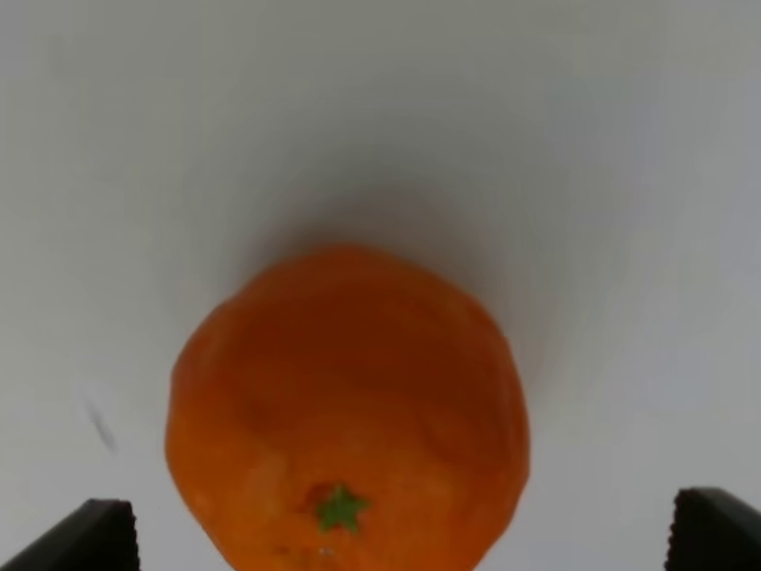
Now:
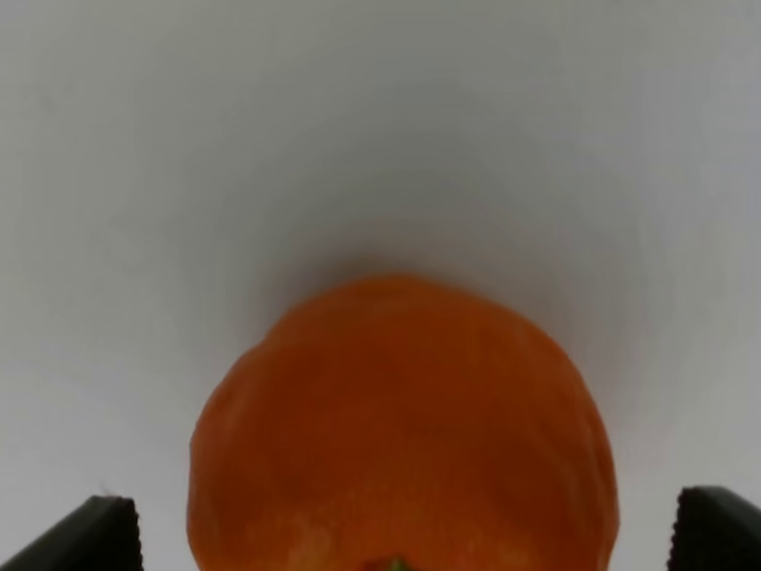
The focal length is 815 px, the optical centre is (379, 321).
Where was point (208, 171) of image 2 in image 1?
[204, 138]
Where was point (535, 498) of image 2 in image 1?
[459, 443]
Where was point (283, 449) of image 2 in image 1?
[252, 386]
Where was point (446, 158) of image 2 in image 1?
[415, 145]
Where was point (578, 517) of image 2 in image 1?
[494, 462]
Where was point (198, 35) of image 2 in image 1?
[204, 17]
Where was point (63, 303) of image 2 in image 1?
[66, 244]
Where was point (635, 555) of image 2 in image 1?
[552, 505]
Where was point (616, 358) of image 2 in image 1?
[549, 334]
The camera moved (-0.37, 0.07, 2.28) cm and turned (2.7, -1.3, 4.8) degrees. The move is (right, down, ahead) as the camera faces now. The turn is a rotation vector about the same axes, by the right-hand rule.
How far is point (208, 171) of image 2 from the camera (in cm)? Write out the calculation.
Match in image 1: (204, 138)
Lens distortion: small
Corrected for the turn = (204, 138) rotated by (-2.7, 1.3, -4.8) degrees = (212, 193)
Parallax in y = 193 − 171 = 22 px
Pixels from centre = 193 − 321 = -128 px
Depth = (focal length × move down − pixels from centre × move ahead) ÷ parallax = (815 × 0.07 − (-128) × 2.28) ÷ 22 = (57.05 − (-291.84)) ÷ 22 = 348.89 ÷ 22 = 15.9 cm
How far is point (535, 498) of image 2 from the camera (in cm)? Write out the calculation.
Match in image 1: (459, 443)
Lens distortion: small
Corrected for the turn = (459, 443) rotated by (-2.7, 1.3, -4.8) degrees = (490, 475)
Parallax in x = 490 − 535 = -45 px
Pixels from centre = 490 − 379 = 111 px
Depth = (focal length × move right − pixels from centre × move ahead) ÷ parallax = (815 × (-0.37) − 111 × 2.28) ÷ (-45) = (-301.55 − 253.08) ÷ (-45) = -554.63 ÷ (-45) = 12.3 cm
